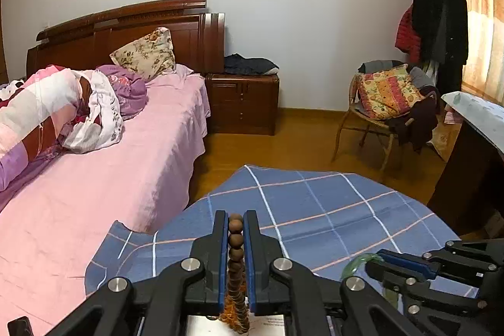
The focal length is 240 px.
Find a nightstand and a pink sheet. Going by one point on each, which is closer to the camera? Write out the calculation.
Nightstand: at (242, 102), depth ≈ 172.0 cm
Pink sheet: at (53, 223), depth ≈ 49.0 cm
Depths: 49.0 < 172.0
Answer: pink sheet
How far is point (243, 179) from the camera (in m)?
0.44
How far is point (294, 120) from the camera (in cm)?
212.8
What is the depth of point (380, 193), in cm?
40.1
